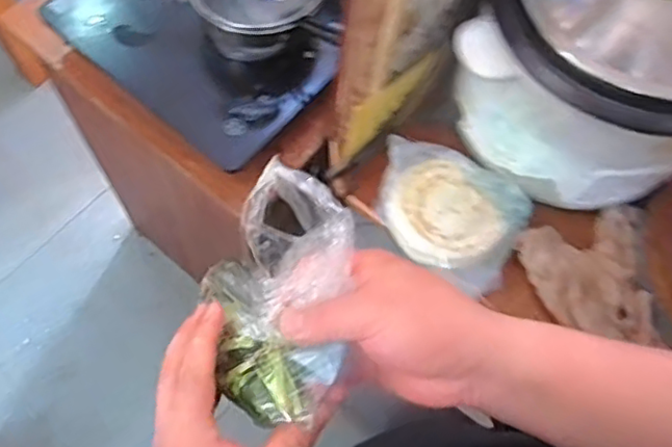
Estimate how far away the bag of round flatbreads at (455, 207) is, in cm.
70.8
